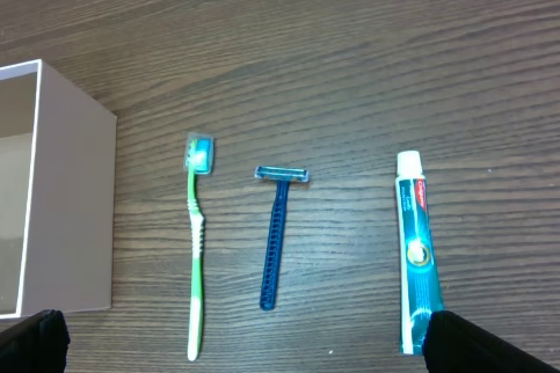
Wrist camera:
1. I need the approach-axis distance from the fingertips to the blue razor. (Unit: cm)
approx. 21.3 centimetres
2. What is the forward (approach-axis) distance from the jaw tips to the toothpaste tube? (Unit: cm)
approx. 13.4 centimetres
3. Can you see if the blue razor is left of the fingertips?
nope
4. Still short of the green toothbrush after the jaws advance 20 centimetres straight ahead?
yep
